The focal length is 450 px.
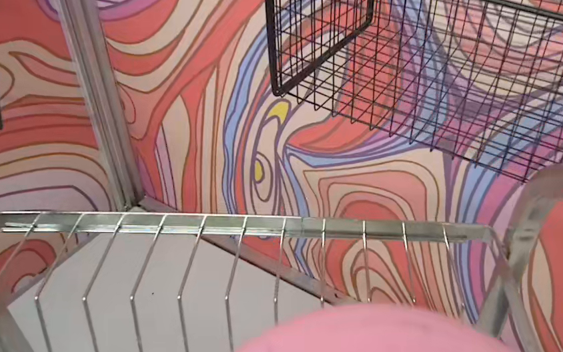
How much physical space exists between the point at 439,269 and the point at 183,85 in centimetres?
41.0

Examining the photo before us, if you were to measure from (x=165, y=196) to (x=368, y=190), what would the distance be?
398mm

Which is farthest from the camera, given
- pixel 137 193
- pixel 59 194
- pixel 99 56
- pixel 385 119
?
pixel 137 193

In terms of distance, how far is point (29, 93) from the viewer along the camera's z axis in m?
0.649

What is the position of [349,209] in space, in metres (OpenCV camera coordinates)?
(0.090, 0.040, 0.570)

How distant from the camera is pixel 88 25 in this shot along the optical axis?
65.7cm

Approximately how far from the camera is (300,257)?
0.670 meters

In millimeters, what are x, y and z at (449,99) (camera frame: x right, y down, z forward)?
(168, -71, 422)

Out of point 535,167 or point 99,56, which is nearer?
point 535,167

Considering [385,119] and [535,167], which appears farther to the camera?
[385,119]

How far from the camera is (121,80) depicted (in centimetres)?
70.7

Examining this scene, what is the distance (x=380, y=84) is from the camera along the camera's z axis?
461mm

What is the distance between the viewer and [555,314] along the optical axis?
46.5 centimetres

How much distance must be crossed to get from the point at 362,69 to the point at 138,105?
1.278ft

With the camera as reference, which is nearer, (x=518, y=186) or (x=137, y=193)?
(x=518, y=186)

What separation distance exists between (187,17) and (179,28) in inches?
0.93

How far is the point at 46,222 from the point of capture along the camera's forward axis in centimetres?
28.2

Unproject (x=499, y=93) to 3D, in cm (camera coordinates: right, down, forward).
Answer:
(20.4, -7.2, 39.0)

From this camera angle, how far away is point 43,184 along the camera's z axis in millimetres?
713

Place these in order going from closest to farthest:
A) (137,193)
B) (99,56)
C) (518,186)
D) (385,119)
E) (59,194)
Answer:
(518,186) < (385,119) < (99,56) < (59,194) < (137,193)

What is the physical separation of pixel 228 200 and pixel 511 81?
451 millimetres

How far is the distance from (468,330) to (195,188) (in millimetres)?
698

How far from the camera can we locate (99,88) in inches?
27.86
